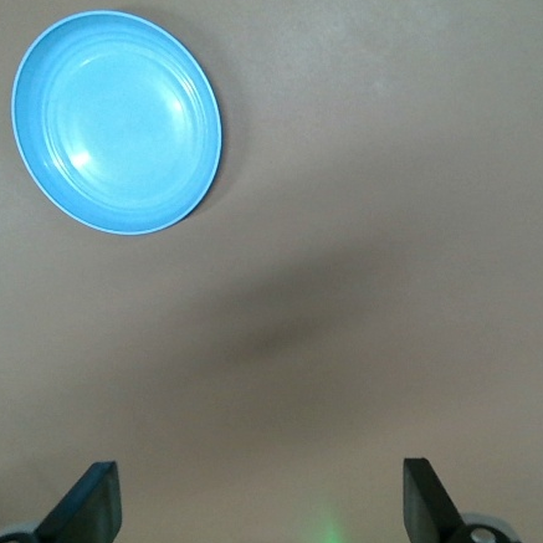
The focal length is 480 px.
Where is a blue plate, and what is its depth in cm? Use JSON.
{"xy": [116, 116], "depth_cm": 45.6}
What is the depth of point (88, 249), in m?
0.510
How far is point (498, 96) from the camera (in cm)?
43.4
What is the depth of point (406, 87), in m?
0.436
